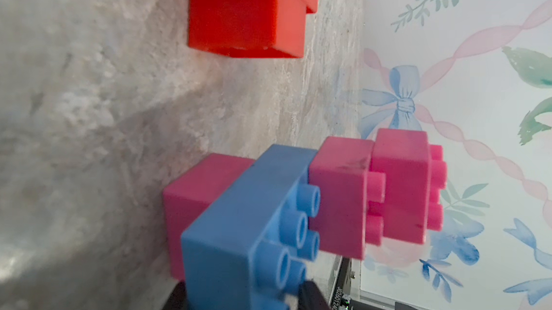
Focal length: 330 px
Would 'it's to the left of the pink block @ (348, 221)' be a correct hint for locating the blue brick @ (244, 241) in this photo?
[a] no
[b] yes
b

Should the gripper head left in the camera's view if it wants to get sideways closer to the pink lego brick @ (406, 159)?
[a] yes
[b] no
b

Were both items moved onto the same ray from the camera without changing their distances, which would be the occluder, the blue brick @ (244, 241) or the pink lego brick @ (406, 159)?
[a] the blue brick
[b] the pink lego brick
a

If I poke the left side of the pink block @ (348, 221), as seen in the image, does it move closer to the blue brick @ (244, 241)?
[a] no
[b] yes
a

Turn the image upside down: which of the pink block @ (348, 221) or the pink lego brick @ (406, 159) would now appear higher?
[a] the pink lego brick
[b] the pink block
b

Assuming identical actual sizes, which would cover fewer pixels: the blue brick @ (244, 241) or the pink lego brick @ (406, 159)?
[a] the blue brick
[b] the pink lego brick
b

